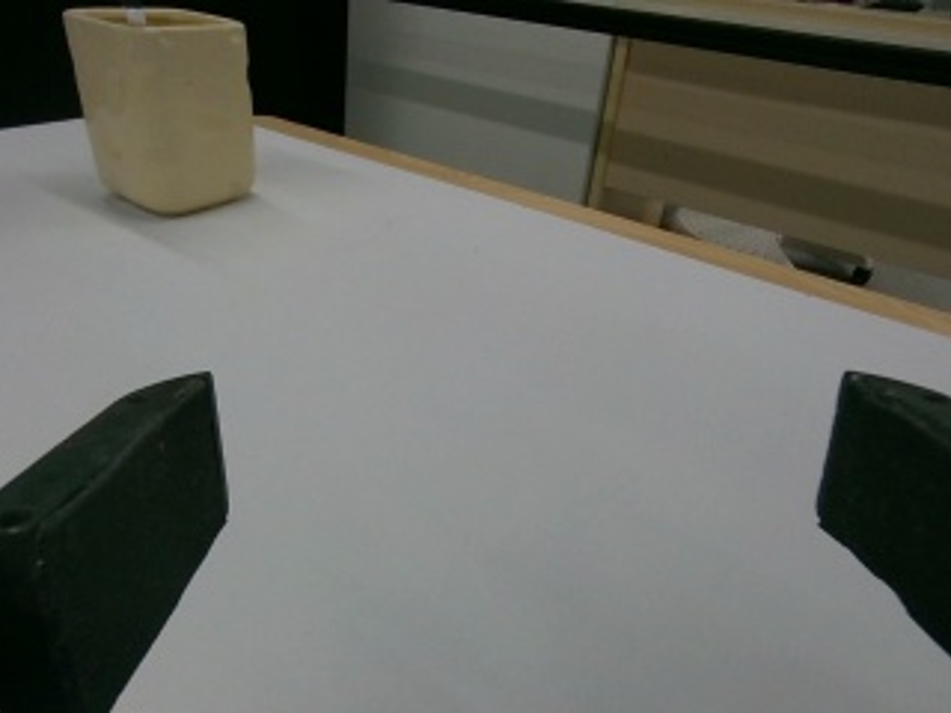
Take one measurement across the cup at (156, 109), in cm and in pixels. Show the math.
True size ≈ 10.2 cm
Endpoints: (83, 116), (252, 102)
Size in the image = √((252 - 83)² + (116 - 102)²) = 170 px
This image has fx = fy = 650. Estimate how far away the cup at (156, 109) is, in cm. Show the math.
Depth = focal length × true size / size in the image = 650 × 10.2 / 170 = 39.0 cm
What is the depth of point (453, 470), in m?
0.232
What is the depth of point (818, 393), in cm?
29.6
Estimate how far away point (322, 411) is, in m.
0.254
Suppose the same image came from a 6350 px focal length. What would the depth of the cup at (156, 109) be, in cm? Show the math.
Depth = focal length × true size / size in the image = 6350 × 10.2 / 170 = 381.0 cm
